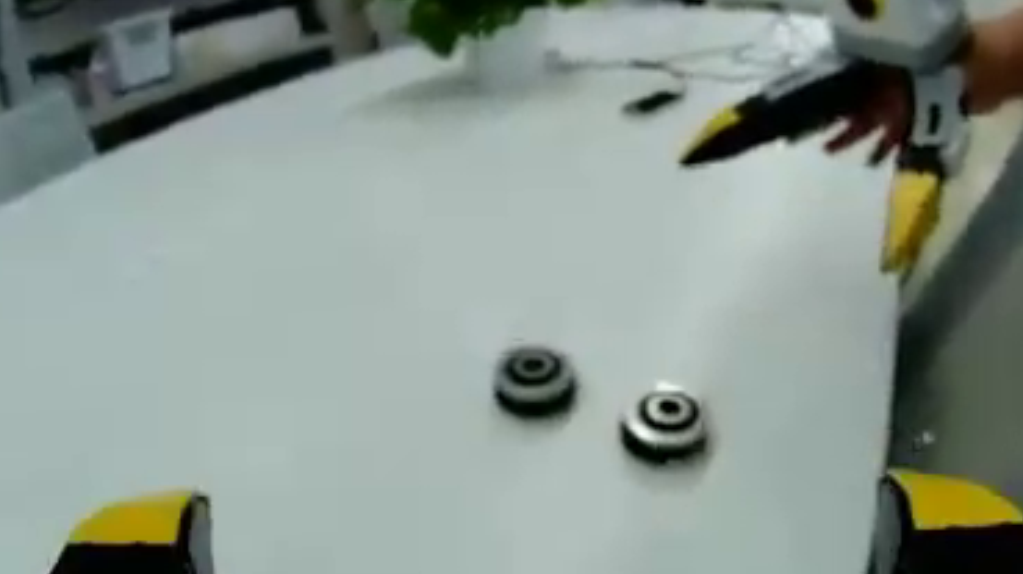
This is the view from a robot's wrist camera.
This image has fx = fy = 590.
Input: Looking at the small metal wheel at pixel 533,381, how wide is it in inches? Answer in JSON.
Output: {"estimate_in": 1.6}
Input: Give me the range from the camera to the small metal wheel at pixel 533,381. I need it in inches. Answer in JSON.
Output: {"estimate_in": 11.7}
